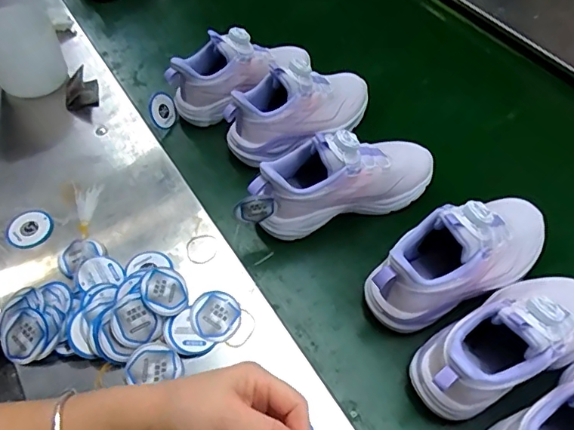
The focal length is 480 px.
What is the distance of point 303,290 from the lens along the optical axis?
1.744 ft

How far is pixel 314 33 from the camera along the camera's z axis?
76.1 centimetres

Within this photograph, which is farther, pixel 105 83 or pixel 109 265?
pixel 105 83

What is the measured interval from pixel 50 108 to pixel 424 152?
48.0 centimetres

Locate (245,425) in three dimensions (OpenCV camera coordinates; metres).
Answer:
(-0.026, 0.133, 0.302)

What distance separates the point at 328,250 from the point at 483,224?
0.177 m

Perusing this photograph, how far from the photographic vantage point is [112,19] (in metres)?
0.788

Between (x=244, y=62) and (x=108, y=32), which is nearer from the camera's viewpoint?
(x=244, y=62)

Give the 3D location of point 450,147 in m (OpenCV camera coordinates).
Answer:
(0.215, -0.089, 0.652)

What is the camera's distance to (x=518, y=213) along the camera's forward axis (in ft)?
1.719

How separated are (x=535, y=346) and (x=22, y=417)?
389 millimetres

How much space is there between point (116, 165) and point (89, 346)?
23.3 centimetres

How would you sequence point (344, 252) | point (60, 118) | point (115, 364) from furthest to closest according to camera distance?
point (60, 118)
point (344, 252)
point (115, 364)

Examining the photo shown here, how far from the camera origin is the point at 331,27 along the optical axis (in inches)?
30.67

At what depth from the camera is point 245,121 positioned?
1.881 ft

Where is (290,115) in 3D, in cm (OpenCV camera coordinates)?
(0.4, -12.1, 58.8)

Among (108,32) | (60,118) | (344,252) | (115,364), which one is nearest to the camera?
(115,364)

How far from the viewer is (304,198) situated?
51.7cm

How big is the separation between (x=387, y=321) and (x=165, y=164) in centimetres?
31.3

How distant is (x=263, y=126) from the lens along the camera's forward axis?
580 mm

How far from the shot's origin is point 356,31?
0.778 meters

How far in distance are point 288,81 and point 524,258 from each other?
0.322 metres

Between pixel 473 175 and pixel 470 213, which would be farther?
pixel 473 175
